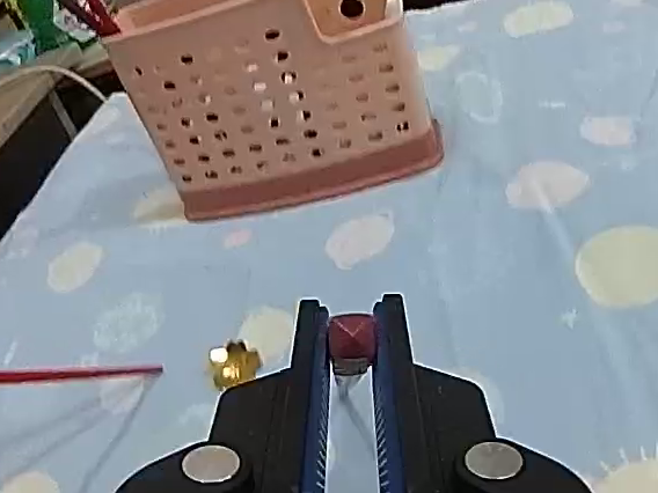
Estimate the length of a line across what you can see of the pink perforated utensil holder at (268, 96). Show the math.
True size ≈ 18.1 cm
Opposite edges: (143, 123), (411, 46)
Size in pixels = √((411 − 143)² + (123 − 46)²) = 279 px
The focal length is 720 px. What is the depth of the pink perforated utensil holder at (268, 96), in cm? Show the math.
Distance from the camera = focal length × true size ÷ size in pixels = 720 × 18.1 ÷ 279 = 46.7 cm
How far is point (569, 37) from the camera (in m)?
0.55
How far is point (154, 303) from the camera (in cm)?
43.0
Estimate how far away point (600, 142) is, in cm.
42.2
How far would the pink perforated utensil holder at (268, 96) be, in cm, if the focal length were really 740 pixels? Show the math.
Distance from the camera = focal length × true size ÷ size in pixels = 740 × 18.1 ÷ 279 = 48.0 cm
